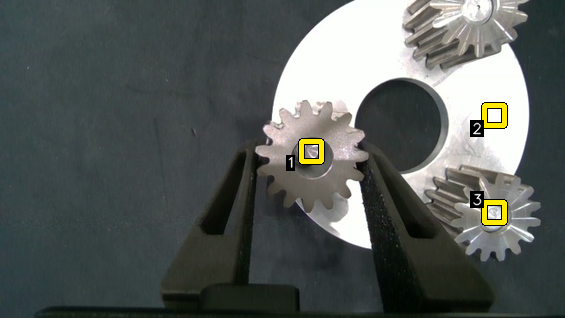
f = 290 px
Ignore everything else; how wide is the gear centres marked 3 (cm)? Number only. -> 1.1
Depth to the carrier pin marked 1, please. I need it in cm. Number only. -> 12.4
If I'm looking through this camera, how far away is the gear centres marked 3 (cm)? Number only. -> 12.9
